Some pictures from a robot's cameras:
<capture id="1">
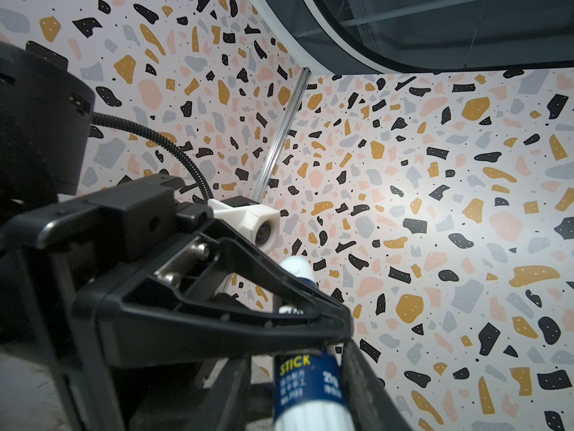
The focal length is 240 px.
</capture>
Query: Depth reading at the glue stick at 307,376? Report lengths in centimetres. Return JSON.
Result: {"result_cm": 7.8}
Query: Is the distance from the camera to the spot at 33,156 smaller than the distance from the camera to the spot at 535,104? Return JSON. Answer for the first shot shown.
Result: {"result": true}
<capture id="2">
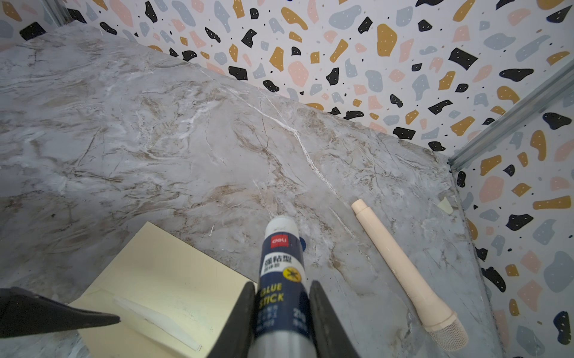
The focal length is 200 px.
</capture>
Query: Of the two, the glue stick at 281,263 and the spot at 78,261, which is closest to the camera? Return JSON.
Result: {"result": "glue stick at 281,263"}
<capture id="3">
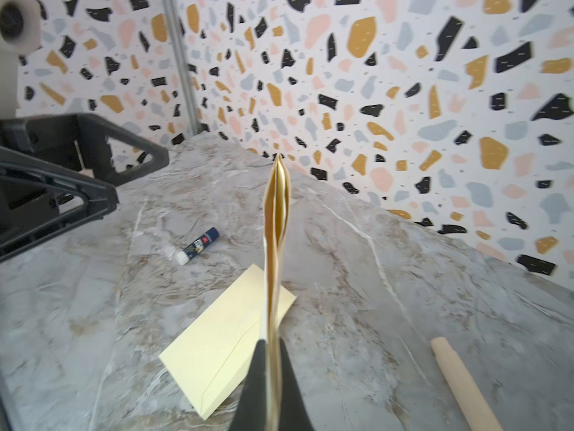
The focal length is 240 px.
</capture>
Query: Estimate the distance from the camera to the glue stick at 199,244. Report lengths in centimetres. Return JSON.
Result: {"result_cm": 50.2}
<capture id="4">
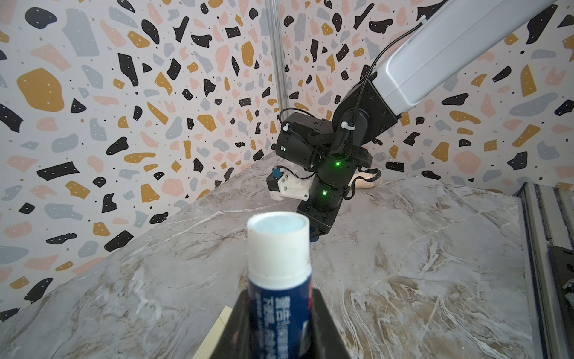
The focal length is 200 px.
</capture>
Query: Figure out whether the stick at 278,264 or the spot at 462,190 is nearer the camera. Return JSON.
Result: {"result": "stick at 278,264"}
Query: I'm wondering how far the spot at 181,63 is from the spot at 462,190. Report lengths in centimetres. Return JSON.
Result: {"result_cm": 76.9}
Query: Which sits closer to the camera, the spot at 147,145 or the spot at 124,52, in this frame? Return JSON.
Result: {"result": "spot at 124,52"}
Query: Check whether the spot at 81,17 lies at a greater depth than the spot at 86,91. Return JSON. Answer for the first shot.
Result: {"result": true}
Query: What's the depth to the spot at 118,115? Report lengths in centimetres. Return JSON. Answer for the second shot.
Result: {"result_cm": 42.4}
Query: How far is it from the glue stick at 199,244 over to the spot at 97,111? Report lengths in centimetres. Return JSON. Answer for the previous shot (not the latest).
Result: {"result_cm": 51.1}
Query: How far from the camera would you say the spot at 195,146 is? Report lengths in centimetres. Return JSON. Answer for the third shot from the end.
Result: {"result_cm": 41.9}
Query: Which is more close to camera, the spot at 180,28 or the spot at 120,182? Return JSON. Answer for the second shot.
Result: {"result": "spot at 120,182"}
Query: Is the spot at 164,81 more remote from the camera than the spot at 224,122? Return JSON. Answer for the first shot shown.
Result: {"result": false}
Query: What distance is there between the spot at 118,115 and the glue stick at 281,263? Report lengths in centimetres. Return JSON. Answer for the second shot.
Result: {"result_cm": 50.2}
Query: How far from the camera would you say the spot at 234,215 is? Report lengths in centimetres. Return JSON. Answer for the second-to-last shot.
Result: {"result_cm": 59.6}
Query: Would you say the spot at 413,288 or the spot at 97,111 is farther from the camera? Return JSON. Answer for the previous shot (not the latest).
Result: {"result": "spot at 97,111"}
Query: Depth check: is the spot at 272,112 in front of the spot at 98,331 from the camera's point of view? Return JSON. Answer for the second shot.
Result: {"result": false}
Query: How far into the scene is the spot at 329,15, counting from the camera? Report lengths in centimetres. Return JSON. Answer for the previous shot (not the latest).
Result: {"result_cm": 50.3}
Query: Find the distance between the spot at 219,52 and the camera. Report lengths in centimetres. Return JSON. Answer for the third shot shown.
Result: {"result_cm": 69.8}
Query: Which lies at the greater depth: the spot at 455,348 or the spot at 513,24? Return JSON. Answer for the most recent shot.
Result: {"result": "spot at 455,348"}
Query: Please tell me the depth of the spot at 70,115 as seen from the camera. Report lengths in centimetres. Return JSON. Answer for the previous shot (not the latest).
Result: {"result_cm": 18.7}
